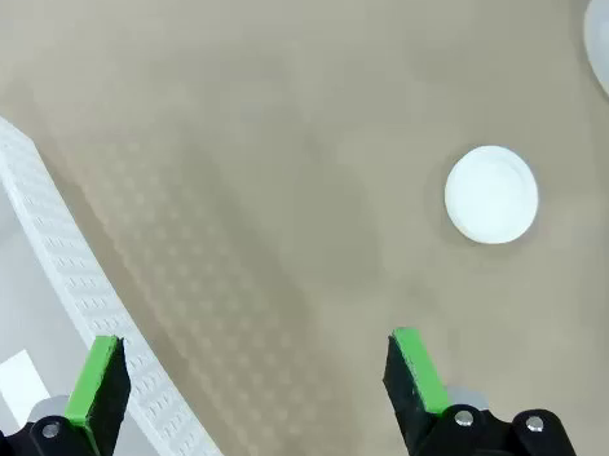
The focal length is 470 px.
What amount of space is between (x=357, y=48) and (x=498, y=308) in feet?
0.56

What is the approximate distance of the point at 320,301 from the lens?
0.816ft

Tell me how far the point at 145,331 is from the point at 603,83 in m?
0.33

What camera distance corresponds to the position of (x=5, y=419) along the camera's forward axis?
0.794 feet

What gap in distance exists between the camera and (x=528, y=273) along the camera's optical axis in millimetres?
249

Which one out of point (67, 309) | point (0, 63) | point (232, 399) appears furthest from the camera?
point (0, 63)

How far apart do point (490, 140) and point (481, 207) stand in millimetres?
43

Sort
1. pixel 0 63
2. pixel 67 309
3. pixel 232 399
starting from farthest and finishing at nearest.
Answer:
pixel 0 63
pixel 232 399
pixel 67 309

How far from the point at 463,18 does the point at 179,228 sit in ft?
0.71

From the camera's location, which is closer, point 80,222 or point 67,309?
point 67,309

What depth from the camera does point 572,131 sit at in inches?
10.13

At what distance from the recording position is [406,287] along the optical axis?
0.818ft

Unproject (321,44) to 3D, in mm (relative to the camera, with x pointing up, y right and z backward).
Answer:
(108, 11, -263)

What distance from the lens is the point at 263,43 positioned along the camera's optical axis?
263 mm

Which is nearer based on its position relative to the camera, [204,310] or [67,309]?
[67,309]

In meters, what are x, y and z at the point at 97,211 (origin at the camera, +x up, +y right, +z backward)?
(0.009, -0.120, -0.254)

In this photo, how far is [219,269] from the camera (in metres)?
0.25

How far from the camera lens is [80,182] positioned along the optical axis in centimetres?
25.6

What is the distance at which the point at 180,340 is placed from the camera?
0.811 feet

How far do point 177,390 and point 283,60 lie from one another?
200 millimetres

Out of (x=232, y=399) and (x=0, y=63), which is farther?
(x=0, y=63)

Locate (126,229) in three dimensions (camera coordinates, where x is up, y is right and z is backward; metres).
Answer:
(-0.001, -0.101, -0.253)

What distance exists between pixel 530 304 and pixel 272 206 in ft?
0.52
